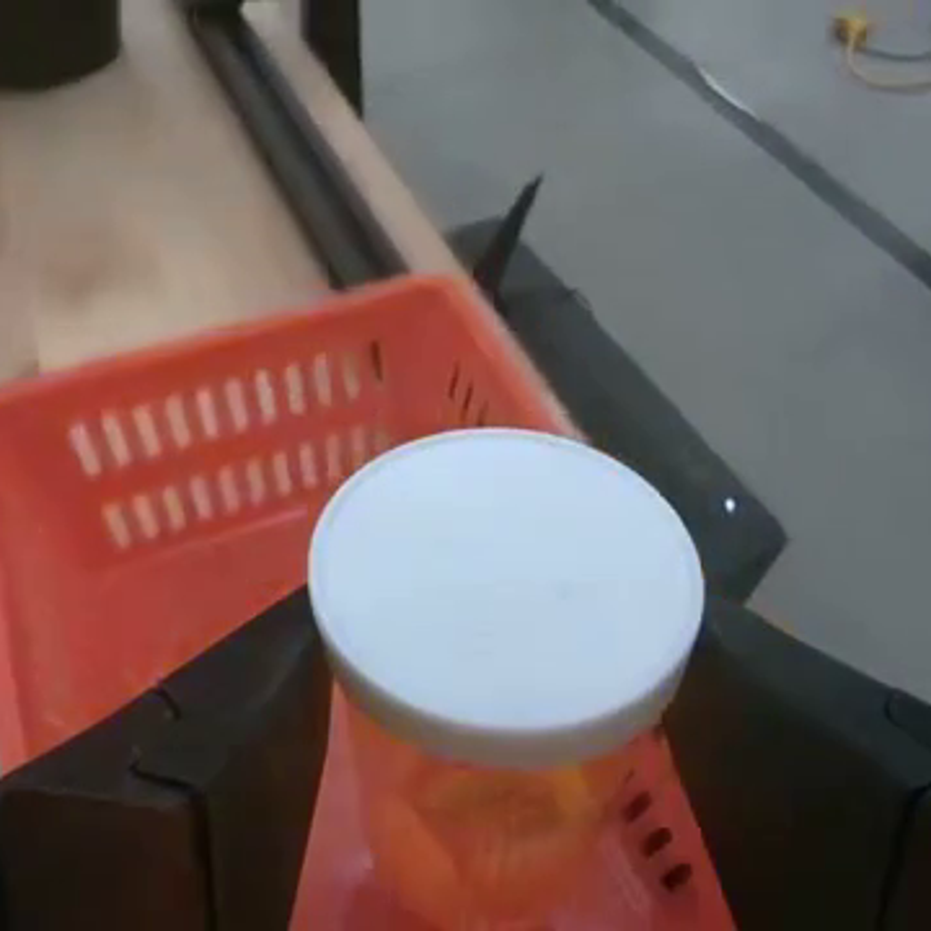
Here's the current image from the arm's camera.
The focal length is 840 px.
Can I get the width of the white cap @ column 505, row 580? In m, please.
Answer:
0.041
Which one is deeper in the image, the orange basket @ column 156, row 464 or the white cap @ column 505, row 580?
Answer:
orange basket
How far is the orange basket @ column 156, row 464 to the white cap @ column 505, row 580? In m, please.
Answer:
0.125
